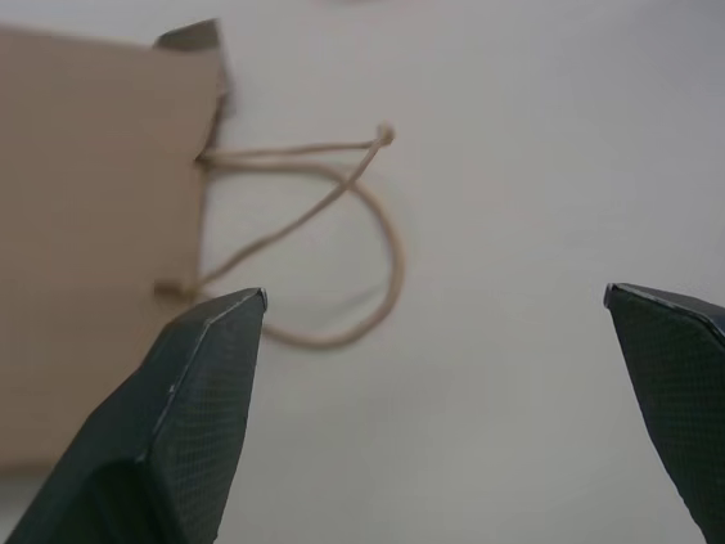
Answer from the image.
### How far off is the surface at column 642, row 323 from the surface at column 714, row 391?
0.8 inches

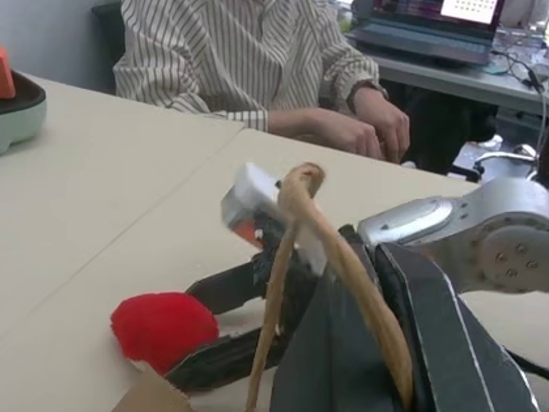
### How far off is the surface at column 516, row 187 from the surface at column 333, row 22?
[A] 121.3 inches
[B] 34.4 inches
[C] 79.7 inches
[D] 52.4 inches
B

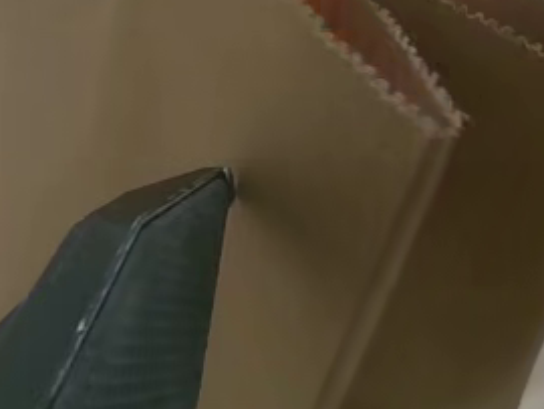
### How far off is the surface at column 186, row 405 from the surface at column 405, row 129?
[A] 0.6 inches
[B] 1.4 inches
B

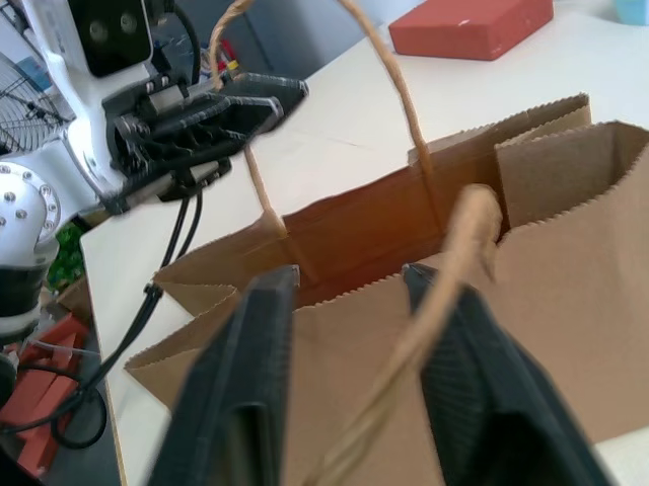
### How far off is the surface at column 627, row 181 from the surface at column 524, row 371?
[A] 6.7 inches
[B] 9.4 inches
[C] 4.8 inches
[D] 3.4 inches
D

